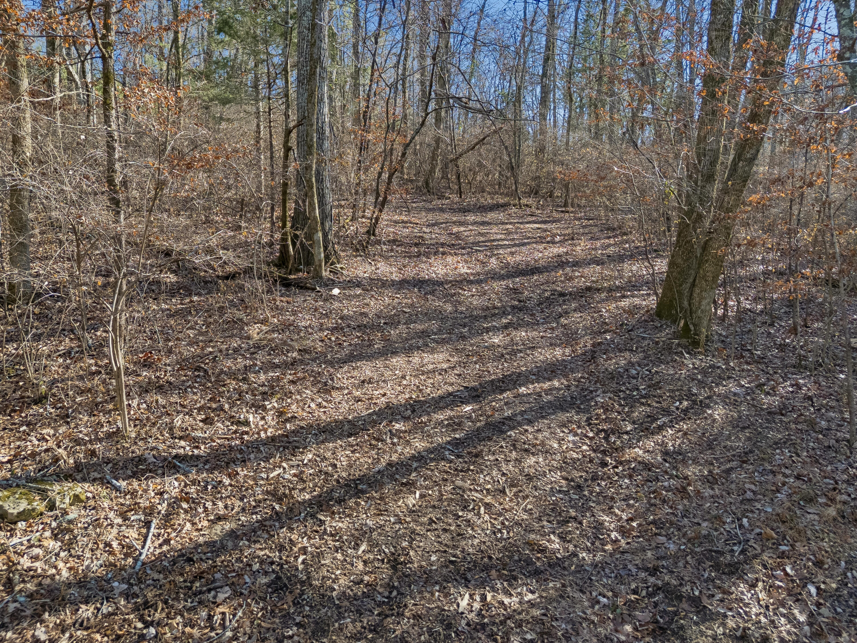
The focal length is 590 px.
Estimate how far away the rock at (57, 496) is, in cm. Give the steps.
Edge pixels: (37, 490), (84, 491)
True size ≈ 33.0 cm
Size in pixels = √((84 - 37)² + (491 - 490)²) = 47 px
Depth = focal length × true size / size in pixels = 590 × 33.0 / 47 = 414.3 cm
